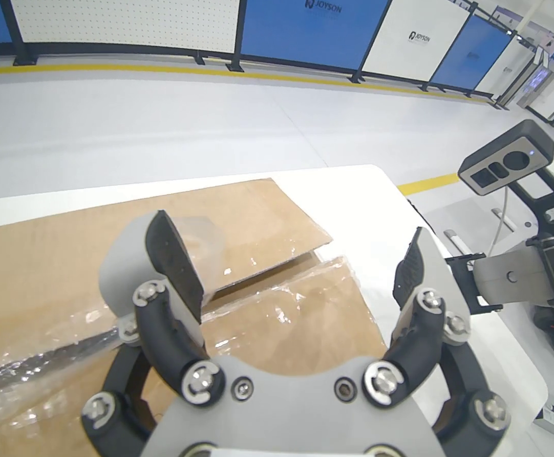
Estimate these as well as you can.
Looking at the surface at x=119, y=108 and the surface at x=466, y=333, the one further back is the surface at x=119, y=108.
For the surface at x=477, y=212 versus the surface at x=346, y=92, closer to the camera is the surface at x=477, y=212.
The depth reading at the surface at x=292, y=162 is 5 feet.
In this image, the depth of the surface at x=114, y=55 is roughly 6 feet.
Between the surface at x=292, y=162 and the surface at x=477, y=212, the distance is 5 feet.
